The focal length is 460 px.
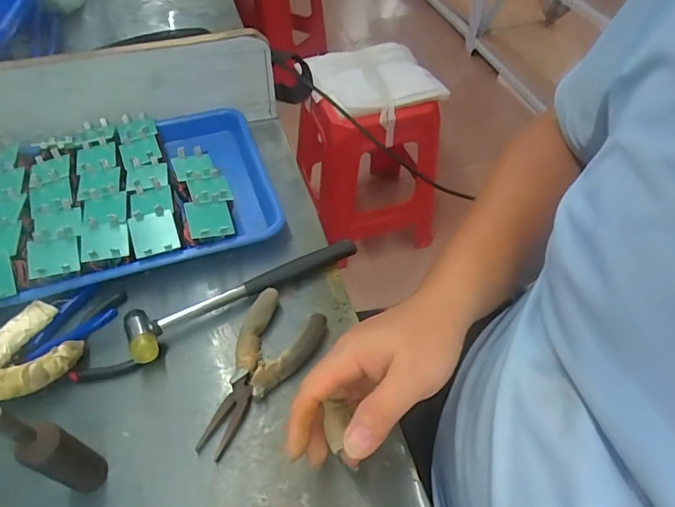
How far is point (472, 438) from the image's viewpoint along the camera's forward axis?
0.334 metres

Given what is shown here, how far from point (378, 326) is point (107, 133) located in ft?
1.455

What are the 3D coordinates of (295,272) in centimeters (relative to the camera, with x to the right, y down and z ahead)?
(-4.5, 2.1, 49.1)

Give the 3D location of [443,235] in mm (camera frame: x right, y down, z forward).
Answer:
(337, -58, 1486)

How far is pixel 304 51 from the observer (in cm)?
215.0

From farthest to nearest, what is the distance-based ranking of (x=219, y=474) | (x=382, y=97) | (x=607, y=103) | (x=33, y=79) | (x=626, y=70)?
1. (x=382, y=97)
2. (x=33, y=79)
3. (x=219, y=474)
4. (x=607, y=103)
5. (x=626, y=70)

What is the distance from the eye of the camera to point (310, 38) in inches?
84.59

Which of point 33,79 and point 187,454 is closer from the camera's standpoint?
point 187,454

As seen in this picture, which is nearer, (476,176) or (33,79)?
(33,79)

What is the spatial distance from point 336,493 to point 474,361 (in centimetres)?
15.2

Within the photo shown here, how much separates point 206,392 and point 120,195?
0.244m

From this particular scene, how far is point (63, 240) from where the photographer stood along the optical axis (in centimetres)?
46.4

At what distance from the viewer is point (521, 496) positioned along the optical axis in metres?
0.287

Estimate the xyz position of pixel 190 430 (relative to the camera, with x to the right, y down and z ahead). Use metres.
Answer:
(-0.130, 0.157, 0.398)

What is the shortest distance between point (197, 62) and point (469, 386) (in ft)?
1.601

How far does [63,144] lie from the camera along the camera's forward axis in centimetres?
54.9

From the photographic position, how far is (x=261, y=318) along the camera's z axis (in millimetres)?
447

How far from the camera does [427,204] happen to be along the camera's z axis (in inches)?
55.15

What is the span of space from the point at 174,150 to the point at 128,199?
0.150 meters

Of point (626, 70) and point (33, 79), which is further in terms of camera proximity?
point (33, 79)

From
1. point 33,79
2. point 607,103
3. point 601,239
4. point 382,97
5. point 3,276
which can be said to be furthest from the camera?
point 382,97

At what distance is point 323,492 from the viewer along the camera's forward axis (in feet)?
1.195

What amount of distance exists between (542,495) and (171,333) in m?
0.346
